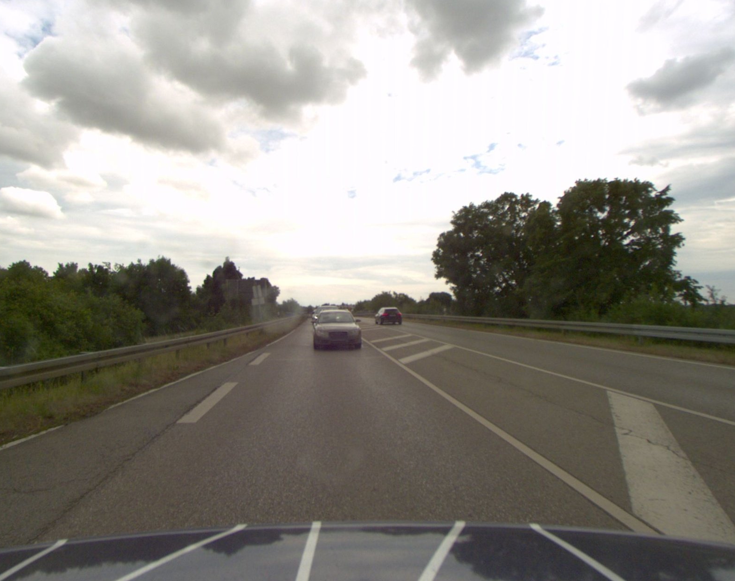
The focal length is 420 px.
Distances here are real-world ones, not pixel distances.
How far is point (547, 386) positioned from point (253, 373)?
6.67m

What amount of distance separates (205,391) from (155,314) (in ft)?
141

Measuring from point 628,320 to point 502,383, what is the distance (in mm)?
12359

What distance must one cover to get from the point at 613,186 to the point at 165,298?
1645 inches

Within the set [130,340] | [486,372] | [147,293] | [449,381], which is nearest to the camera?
[449,381]

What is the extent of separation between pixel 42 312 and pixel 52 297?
11.9ft

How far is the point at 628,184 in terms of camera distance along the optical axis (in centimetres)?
2563

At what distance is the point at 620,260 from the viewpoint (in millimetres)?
23566

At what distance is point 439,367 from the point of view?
442 inches

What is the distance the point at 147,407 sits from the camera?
6787 millimetres

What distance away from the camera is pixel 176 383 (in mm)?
8827

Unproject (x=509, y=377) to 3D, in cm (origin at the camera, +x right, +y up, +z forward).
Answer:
(303, -193, 969)

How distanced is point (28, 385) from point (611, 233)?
2551cm

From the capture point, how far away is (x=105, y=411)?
633 cm

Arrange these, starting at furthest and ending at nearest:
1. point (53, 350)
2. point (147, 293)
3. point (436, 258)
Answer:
1. point (147, 293)
2. point (436, 258)
3. point (53, 350)

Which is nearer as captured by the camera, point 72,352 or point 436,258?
point 72,352

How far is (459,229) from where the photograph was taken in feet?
115

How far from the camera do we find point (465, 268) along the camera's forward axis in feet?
112

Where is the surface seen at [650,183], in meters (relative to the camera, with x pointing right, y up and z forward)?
(14.40, 5.46, 24.19)

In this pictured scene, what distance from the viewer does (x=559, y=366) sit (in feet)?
37.0

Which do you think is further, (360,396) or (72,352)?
(72,352)

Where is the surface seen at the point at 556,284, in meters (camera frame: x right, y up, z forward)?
(10.13, 0.28, 24.78)

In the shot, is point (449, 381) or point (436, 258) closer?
point (449, 381)
